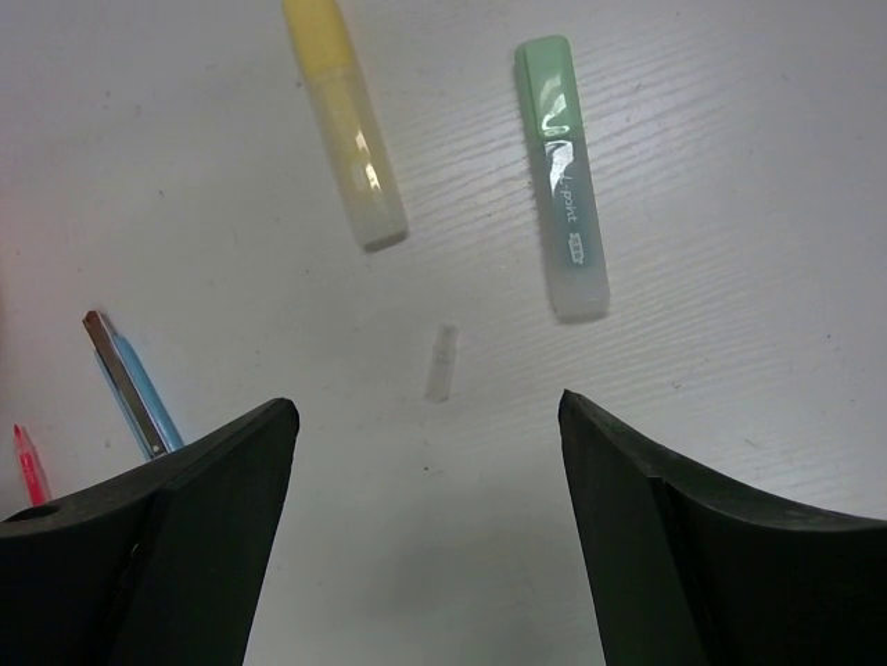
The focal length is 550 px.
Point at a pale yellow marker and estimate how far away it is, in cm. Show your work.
Pixel: (325, 52)
Edge pixels: (321, 128), (372, 111)
Span in the image = sqrt((372 - 321)^2 + (128 - 111)^2) = 54 px
Actual span: about 2.5 cm
Distance = focal length * actual span / span in the image = 550 * 2.5 / 54 = 25.5 cm
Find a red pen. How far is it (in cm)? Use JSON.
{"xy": [32, 471], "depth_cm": 28.3}
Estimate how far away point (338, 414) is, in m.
0.258
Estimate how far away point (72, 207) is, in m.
0.278
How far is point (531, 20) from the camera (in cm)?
24.2
